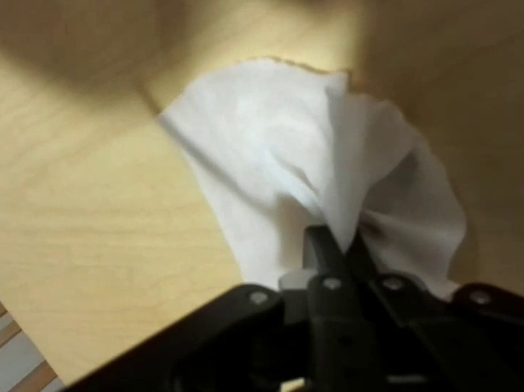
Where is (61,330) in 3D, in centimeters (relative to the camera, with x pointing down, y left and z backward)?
(10.2, 15.1, -38.9)

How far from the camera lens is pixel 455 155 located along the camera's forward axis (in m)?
0.136

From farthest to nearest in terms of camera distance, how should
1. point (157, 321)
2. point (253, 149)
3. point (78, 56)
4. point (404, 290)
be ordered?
point (157, 321)
point (78, 56)
point (253, 149)
point (404, 290)

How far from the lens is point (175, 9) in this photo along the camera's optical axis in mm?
161

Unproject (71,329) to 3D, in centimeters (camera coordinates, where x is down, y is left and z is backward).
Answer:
(9.8, 13.9, -37.7)

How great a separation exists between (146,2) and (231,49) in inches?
1.29

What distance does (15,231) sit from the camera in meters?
0.334

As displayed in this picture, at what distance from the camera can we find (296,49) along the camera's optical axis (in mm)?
145

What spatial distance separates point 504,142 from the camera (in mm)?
128

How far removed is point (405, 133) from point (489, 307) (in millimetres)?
48

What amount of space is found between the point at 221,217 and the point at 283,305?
0.070 metres

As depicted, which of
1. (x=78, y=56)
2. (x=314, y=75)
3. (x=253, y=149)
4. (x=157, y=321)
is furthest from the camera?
(x=157, y=321)

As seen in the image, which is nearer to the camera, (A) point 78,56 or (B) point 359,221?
(B) point 359,221

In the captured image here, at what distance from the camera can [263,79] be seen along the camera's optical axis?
0.155 meters

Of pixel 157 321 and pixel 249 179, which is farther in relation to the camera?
pixel 157 321

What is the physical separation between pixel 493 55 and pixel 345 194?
0.165ft

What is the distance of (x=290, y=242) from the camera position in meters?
0.173

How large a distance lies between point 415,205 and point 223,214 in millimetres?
68

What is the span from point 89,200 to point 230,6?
0.464 ft

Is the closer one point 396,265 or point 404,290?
point 404,290

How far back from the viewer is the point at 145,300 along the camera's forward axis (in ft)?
0.922

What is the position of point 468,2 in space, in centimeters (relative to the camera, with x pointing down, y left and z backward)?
(-4.1, -4.4, -11.6)

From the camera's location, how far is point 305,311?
12.3cm
